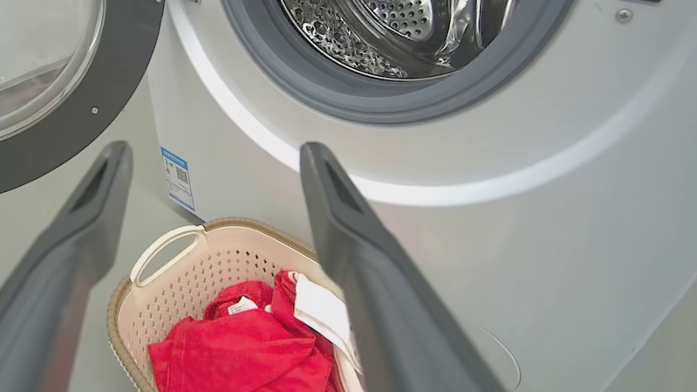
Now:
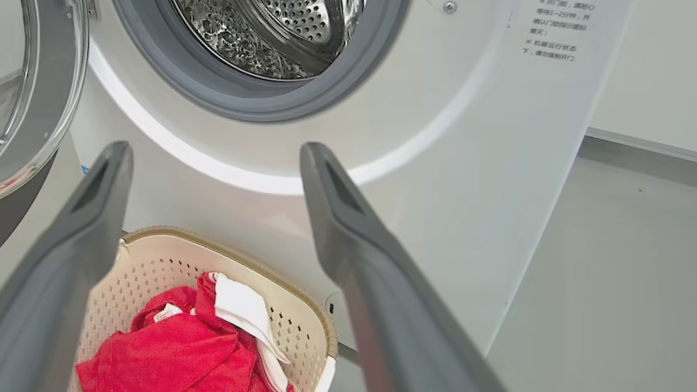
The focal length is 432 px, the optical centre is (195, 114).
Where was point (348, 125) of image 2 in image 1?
[469, 136]
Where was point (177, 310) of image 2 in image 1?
[252, 305]
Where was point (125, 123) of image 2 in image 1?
[214, 109]
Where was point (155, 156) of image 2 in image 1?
[243, 147]
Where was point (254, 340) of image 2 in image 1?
[332, 347]
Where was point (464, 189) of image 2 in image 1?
[608, 220]
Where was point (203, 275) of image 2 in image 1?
[282, 273]
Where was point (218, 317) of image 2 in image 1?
[296, 318]
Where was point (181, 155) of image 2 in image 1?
[270, 148]
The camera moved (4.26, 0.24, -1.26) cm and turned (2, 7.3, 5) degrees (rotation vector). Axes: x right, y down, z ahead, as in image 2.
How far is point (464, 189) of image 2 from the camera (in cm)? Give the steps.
Match in image 1: (608, 220)
Lens distortion: too large to triangulate
Depth by eye ≈ 32.0 cm
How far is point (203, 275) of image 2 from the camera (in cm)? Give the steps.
Match in image 1: (282, 273)
Lens distortion: small
With the camera's turn undone = (282, 273) rotated by (-2, -7.3, -5) degrees = (241, 281)
Shift in x = 241 − 203 = 38 px
Pixels from centre = 241 − 195 = 46 px
Depth = (focal length × move right − pixels from centre × move ahead) / shift = (432 × 4.26 − 46 × (-1.26)) / 38 = (1840.32 − (-57.96)) / 38 = 1898.28 / 38 = 50.0 cm
